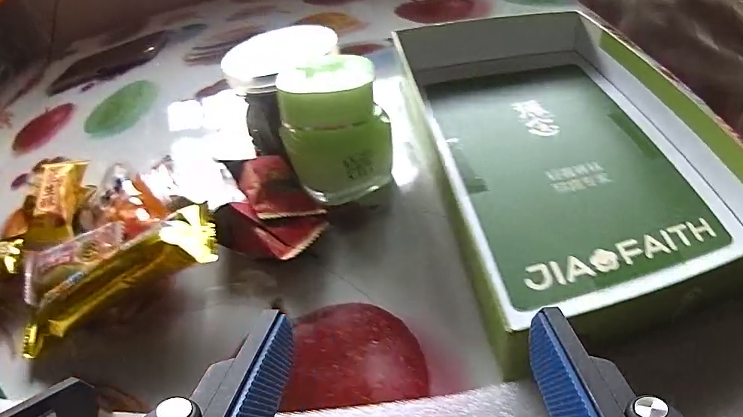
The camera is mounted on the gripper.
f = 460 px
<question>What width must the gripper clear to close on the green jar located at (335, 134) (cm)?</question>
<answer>Probably around 5 cm.</answer>
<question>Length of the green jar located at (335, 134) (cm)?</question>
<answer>7 cm end to end.</answer>
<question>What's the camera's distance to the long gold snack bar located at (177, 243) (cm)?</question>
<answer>Somewhere near 18 cm.</answer>
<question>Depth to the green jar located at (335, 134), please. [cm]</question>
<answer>21 cm or so.</answer>
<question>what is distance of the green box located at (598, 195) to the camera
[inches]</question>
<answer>It's roughly 9 in from the lens.</answer>
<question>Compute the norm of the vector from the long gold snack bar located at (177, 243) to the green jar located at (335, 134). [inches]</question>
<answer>I get 3 in.</answer>
